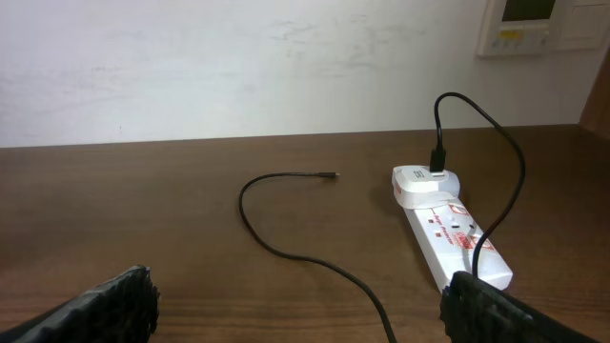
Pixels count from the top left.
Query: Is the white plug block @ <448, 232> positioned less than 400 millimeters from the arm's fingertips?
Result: yes
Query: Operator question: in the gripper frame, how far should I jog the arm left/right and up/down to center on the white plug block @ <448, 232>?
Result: right by 152 millimeters / down by 122 millimeters
